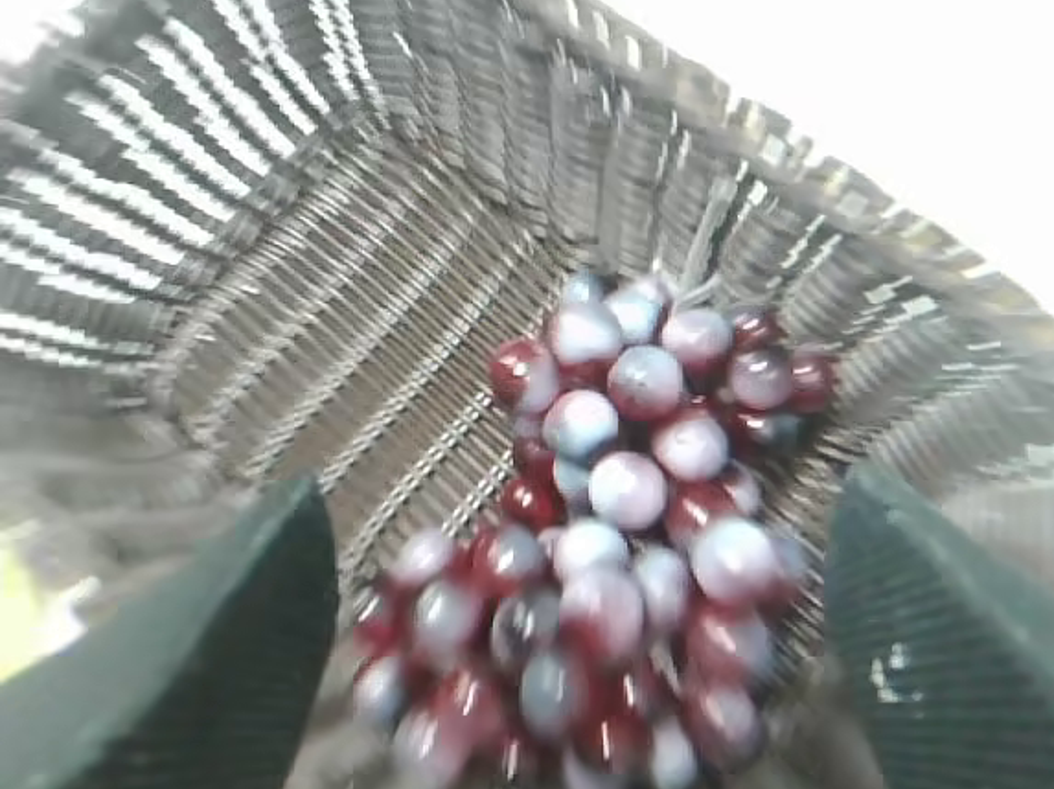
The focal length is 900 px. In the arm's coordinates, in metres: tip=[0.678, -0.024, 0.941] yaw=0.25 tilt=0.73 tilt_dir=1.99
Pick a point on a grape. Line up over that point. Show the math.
Grape: pixel (607, 539)
Going straight down, the gripper lands at: (636, 580)
Offset right in the picture ≈ -0.007 m
Offset up in the picture ≈ 0.010 m
Picture right, in the arm's axes = (cos(yaw), sin(yaw)) = (cos(0.25), sin(0.25)) = (0.969, 0.247)
Picture up, in the arm's axes = (-sin(yaw), cos(yaw)) = (-0.247, 0.969)
Move = offset right × picture right + offset up × picture up = -0.007 × (0.969, 0.247) + 0.010 × (-0.247, 0.969) = (-0.009, 0.008) m
Target = tip + move = (0.678, -0.024) + (-0.009, 0.008) = (0.669, -0.016) m
Distance to move = √((-0.009)² + 0.008²) = 0.012 m
Lined up already (within 0.02 m)? 0.012 < 0.02, so yes
